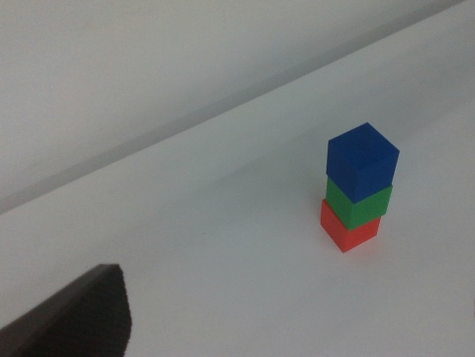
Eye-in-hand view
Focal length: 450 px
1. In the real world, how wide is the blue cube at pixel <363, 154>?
72 mm.
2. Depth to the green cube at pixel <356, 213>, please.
464 mm.
